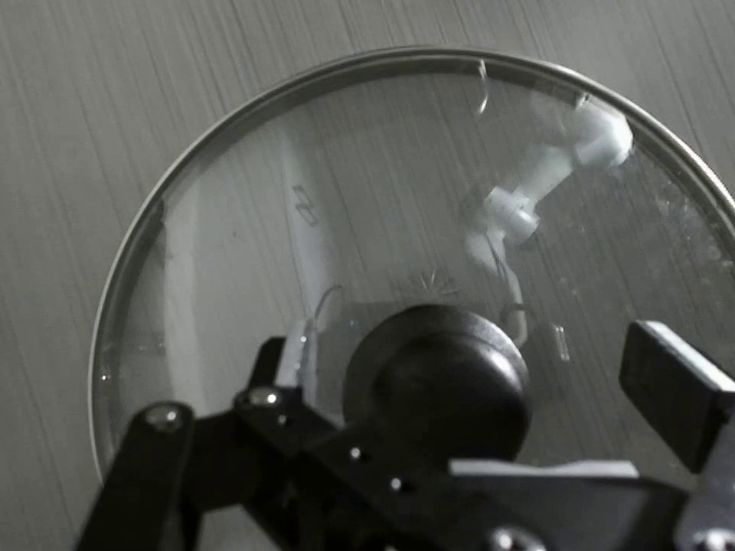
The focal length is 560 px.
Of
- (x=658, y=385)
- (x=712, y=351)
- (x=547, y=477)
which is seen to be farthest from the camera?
(x=712, y=351)

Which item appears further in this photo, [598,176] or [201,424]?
[598,176]

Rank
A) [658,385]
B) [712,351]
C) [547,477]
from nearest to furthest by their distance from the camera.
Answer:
[547,477]
[658,385]
[712,351]

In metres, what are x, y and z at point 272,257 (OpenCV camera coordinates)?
(-0.037, -0.007, 0.221)

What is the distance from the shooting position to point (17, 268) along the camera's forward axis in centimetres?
22.6

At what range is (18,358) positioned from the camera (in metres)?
0.22

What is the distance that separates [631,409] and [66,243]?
0.23 meters

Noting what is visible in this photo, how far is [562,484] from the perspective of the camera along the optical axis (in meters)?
0.10

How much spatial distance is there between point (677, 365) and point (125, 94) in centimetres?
21.8

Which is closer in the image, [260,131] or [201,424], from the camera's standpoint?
[201,424]

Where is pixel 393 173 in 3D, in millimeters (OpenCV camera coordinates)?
(10, -40, 221)

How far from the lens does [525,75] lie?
0.719 feet

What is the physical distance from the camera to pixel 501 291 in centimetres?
21.7

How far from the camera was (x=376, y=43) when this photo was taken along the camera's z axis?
0.22m

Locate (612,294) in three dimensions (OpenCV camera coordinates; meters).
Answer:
(0.093, 0.007, 0.215)

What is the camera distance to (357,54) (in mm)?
220

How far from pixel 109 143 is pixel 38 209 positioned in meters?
0.04

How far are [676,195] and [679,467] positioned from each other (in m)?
0.10

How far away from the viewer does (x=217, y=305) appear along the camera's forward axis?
22.2 cm

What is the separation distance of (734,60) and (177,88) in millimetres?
217

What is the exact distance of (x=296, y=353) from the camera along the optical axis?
0.14 meters

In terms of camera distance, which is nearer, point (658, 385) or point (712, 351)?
point (658, 385)

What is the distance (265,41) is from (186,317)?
115 millimetres
